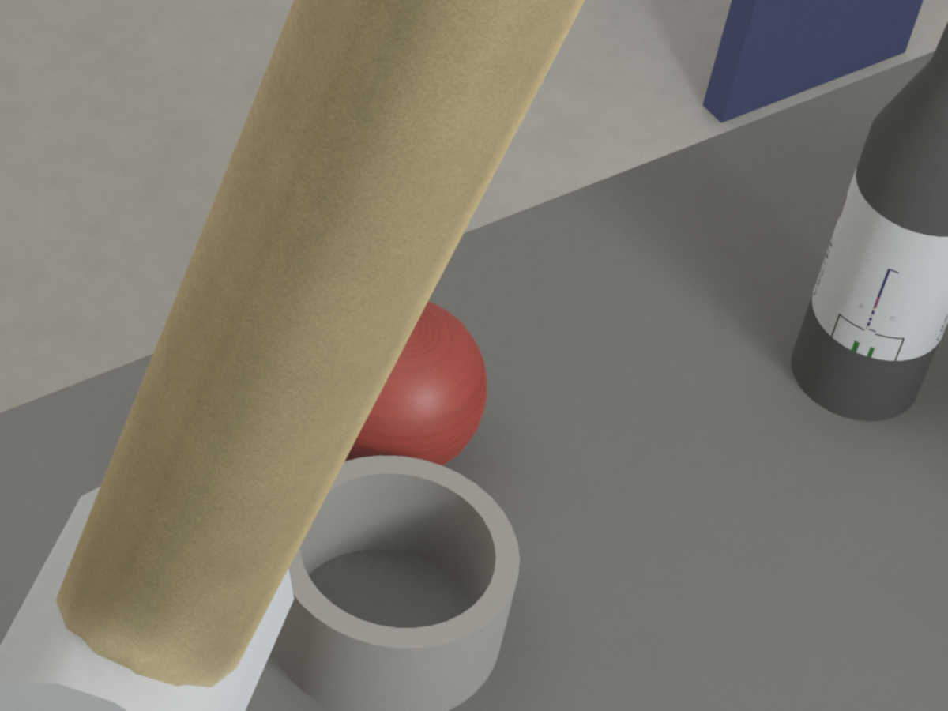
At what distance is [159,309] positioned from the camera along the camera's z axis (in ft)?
7.195

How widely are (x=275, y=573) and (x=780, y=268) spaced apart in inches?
19.62

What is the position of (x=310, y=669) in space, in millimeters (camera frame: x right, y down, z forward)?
(-62, 120, 897)

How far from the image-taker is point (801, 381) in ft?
3.481

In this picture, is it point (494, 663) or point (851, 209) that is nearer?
point (494, 663)

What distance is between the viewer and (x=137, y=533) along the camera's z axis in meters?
0.654

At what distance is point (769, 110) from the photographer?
2.526 metres

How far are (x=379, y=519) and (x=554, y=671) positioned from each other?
0.305ft

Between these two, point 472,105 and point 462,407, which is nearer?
point 472,105

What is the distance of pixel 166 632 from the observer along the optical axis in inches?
26.71

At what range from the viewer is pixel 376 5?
0.503 meters

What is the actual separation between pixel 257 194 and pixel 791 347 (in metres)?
0.559

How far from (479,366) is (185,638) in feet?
1.010

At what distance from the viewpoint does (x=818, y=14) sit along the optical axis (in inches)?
96.98

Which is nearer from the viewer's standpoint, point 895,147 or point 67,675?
point 67,675

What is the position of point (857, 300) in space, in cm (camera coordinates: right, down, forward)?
(16.5, -2.4, 100.9)

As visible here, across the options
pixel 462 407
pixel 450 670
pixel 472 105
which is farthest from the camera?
pixel 462 407

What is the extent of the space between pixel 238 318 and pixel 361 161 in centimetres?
6.9

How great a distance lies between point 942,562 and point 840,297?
0.122 metres

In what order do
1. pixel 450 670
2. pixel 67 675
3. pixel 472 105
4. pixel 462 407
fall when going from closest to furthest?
pixel 472 105, pixel 67 675, pixel 450 670, pixel 462 407

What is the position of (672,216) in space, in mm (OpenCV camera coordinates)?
(96, -67, 1131)

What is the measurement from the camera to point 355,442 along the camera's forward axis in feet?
3.115

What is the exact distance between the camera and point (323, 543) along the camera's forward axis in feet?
3.094
